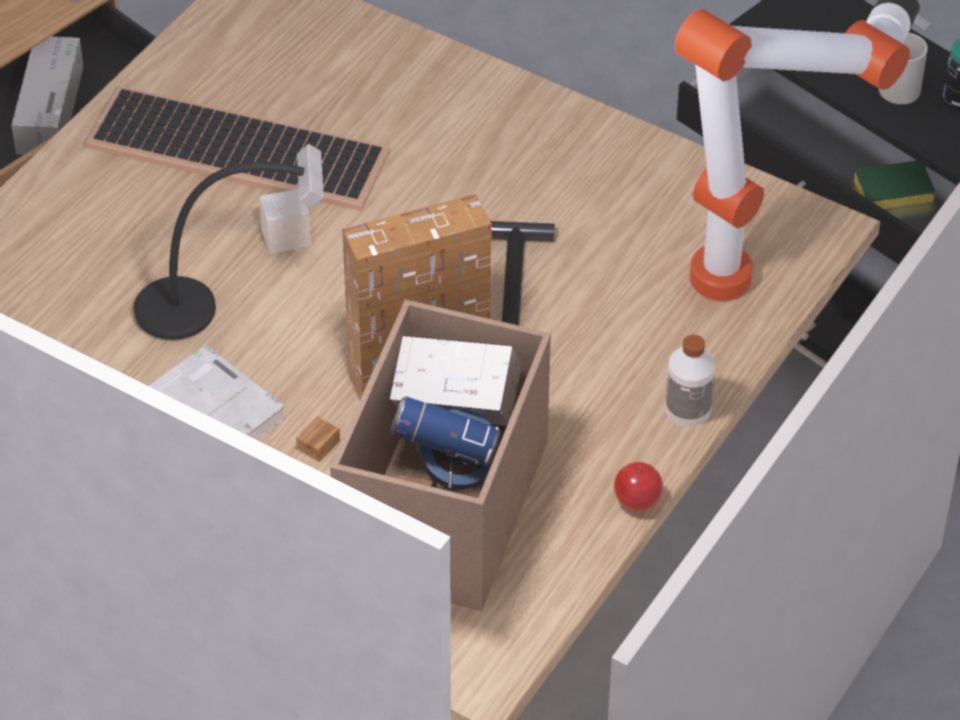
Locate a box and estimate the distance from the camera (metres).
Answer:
[414, 271], 3.844 metres

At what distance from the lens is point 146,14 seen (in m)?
5.52

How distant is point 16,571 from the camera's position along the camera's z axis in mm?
3768

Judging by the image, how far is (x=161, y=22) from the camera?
216.85 inches

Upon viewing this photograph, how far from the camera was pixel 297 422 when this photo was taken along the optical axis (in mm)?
3988

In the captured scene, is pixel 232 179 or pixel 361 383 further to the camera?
pixel 232 179

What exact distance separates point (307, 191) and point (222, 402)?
31.6 cm

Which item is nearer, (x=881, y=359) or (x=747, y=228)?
(x=881, y=359)

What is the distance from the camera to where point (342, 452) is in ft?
12.03

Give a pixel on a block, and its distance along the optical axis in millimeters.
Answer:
(318, 439), 3932 millimeters

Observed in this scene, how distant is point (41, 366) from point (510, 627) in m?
0.74

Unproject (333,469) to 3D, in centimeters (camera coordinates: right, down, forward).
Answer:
(-18.3, 13.7, 365.1)

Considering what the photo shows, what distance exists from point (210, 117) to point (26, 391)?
1014 millimetres

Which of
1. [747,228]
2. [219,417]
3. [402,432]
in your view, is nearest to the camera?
[402,432]

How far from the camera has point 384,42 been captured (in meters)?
4.50

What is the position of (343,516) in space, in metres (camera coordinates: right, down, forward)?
(-0.151, 0.174, 3.235)

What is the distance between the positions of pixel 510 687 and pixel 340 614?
1.286 ft

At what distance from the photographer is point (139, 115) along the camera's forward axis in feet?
14.32

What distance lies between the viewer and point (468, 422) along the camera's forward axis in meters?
3.73
